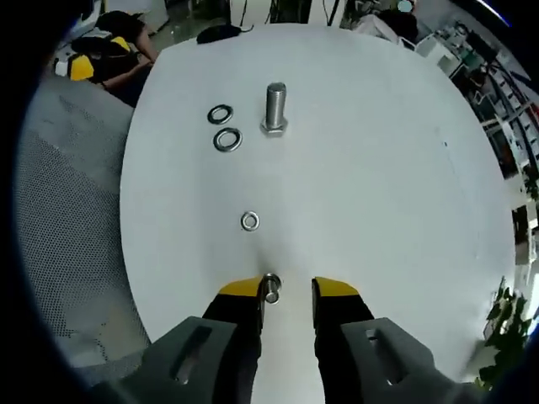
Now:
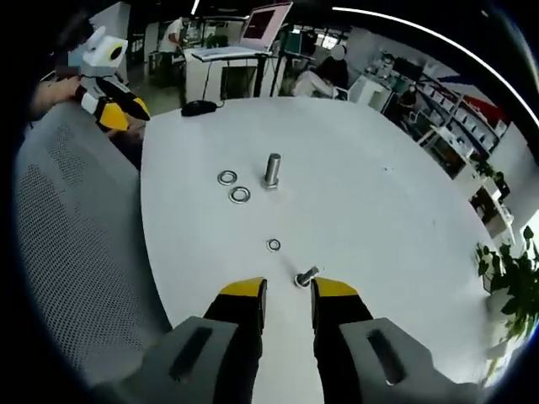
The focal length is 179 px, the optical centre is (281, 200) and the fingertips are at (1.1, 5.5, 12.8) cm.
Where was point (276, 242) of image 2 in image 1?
[254, 218]
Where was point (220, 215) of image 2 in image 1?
[199, 165]
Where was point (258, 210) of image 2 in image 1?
[246, 164]
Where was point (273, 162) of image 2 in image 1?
[274, 95]
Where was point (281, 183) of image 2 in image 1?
[291, 127]
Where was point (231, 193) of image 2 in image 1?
[218, 135]
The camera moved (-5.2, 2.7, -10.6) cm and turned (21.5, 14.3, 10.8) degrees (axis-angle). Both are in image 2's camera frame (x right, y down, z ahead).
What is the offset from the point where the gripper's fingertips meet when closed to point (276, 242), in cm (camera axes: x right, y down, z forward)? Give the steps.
Same point in image 1: (254, 218)
Lens distortion: small
Corrected for the turn = (254, 218) rotated by (-21.5, -14.3, -10.8) degrees = (210, 308)
Parallax in x = 210 - 276 = -66 px
Pixels from centre = 210 - 281 = -71 px
Depth = (focal length · move right - pixels from centre · move ahead) / parallax = (179 · (-5.2) - (-71) · (-10.6)) / (-66) = (-930.8 - 752.6) / (-66) = -1683.4 / (-66) = 25.5 cm
Right of the camera = (x - centre x) · depth / focal length = (276 - 281) · 25.5 / 179 = -0.7 cm
Down from the camera = (y - centre y) · depth / focal length = (242 - 200) · 25.5 / 179 = 6.0 cm
Offset = (right, down, depth) - fingertips = (-0.7, 6.0, 25.5) - (1.1, 5.5, 12.8) = (-1.8, 0.5, 12.7) cm
If I closed now, would that point be between the fingertips? no
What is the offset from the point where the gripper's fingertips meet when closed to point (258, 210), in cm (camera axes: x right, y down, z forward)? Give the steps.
Same point in image 1: (246, 164)
Lens distortion: small
Corrected for the turn = (246, 164) rotated by (-21.5, -14.3, -10.8) degrees = (195, 244)
Parallax in x = 195 - 258 = -63 px
Pixels from centre = 195 - 281 = -86 px
Depth = (focal length · move right - pixels from centre · move ahead) / parallax = (179 · (-5.2) - (-86) · (-10.6)) / (-63) = (-930.8 - 911.6) / (-63) = -1842.4 / (-63) = 29.2 cm
Right of the camera = (x - centre x) · depth / focal length = (258 - 281) · 29.2 / 179 = -3.8 cm
Down from the camera = (y - centre y) · depth / focal length = (210 - 200) · 29.2 / 179 = 1.6 cm
Offset = (right, down, depth) - fingertips = (-3.8, 1.6, 29.2) - (1.1, 5.5, 12.8) = (-4.9, -3.9, 16.4) cm
If I closed now, would that point be between the fingertips? no
